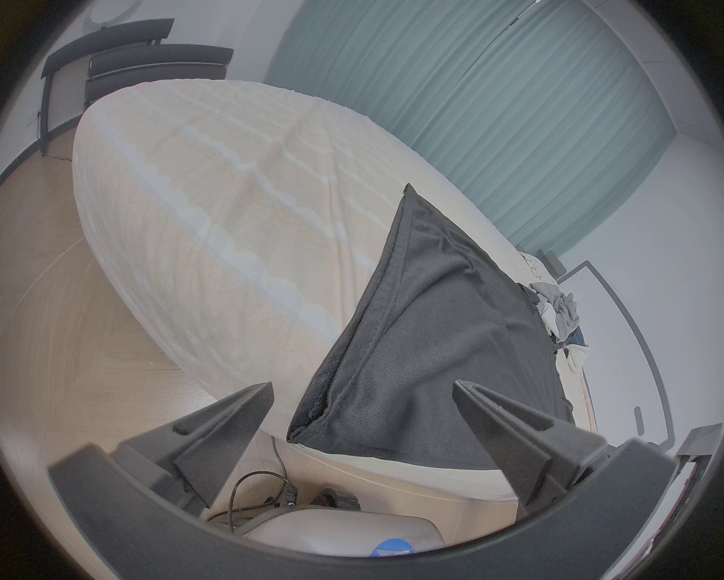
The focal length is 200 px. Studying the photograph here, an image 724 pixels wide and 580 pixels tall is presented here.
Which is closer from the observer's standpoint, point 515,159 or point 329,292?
point 329,292

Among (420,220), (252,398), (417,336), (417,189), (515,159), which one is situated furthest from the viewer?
(515,159)

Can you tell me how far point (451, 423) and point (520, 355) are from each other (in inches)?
8.82

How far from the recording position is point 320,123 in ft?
1.185

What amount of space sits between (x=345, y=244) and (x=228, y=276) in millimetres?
93

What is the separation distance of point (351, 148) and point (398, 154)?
1.181ft

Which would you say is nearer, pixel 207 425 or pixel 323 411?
pixel 207 425

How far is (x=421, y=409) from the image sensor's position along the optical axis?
0.123 m

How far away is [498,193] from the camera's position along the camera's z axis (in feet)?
4.303

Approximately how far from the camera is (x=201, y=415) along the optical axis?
5.0 cm

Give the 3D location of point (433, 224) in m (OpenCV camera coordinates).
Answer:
(0.120, -0.110, 0.306)

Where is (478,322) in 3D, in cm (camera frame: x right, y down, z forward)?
(14.2, 3.9, 21.6)

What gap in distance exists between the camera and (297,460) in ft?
1.112

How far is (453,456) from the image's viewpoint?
11.9cm

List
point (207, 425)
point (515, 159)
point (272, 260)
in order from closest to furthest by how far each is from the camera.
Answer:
point (207, 425) < point (272, 260) < point (515, 159)

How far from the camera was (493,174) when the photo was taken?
1.239m

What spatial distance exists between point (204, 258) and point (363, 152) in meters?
0.403

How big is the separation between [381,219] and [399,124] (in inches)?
64.45

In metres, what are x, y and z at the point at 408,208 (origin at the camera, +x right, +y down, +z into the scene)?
(0.072, -0.125, 0.281)

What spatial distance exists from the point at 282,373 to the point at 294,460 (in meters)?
0.406

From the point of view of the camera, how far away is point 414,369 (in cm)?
13.3

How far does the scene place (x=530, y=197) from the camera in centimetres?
121.2

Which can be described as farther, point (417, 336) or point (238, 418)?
point (417, 336)
